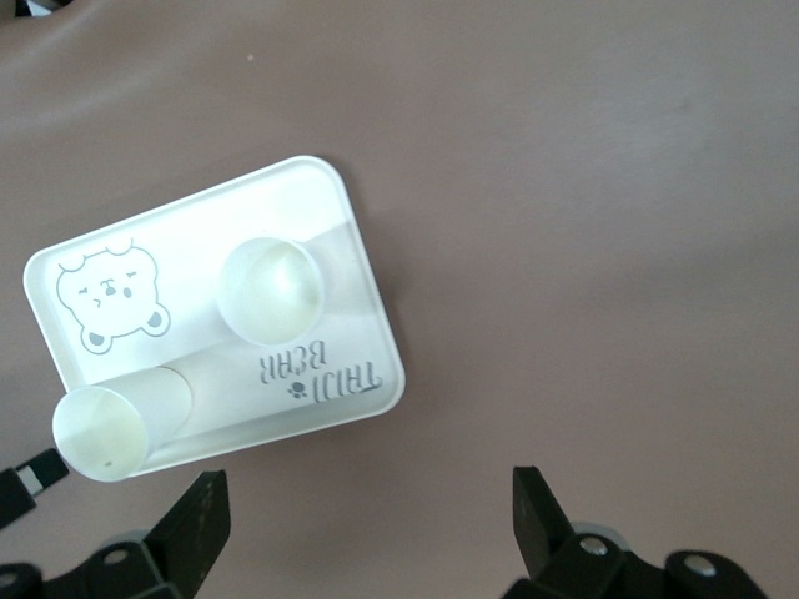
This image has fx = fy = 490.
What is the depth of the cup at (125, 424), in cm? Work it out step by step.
Real size ≈ 7.0 cm
Edges: (113, 379), (137, 470)
Size in the image = √((137 - 113)² + (470 - 379)²) = 94 px
Depth = focal length × real size / size in the image = 490 × 7.0 / 94 = 36.5 cm
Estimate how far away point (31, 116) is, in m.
0.415
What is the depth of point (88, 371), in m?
0.446
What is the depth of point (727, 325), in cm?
37.0
